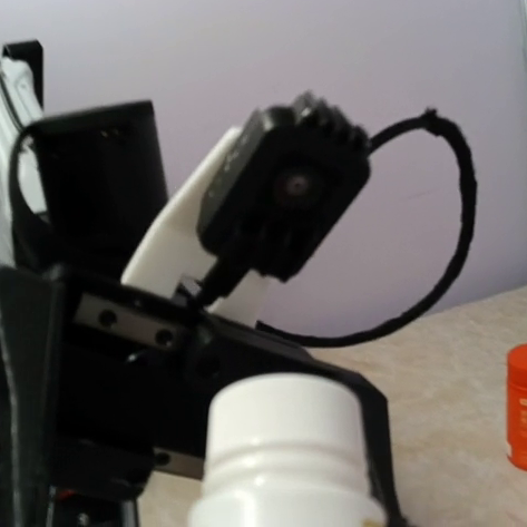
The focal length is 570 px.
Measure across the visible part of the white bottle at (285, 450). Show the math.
Real span: about 2.7 cm
Opposite edges: (207, 450), (364, 450)
Span in the image = 364 - 207 = 157 px
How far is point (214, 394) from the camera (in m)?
0.190
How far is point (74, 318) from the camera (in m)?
0.171
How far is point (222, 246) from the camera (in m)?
0.167
